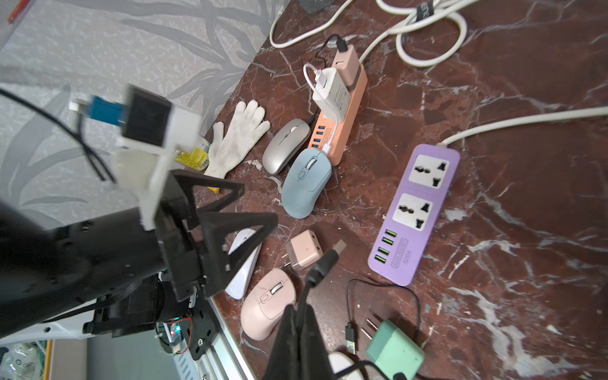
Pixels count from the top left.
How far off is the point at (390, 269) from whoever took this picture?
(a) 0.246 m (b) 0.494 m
(a)
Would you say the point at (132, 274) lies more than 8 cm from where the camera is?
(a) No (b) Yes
(b)
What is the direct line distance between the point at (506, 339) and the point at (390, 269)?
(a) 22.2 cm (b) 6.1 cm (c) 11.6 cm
(c)
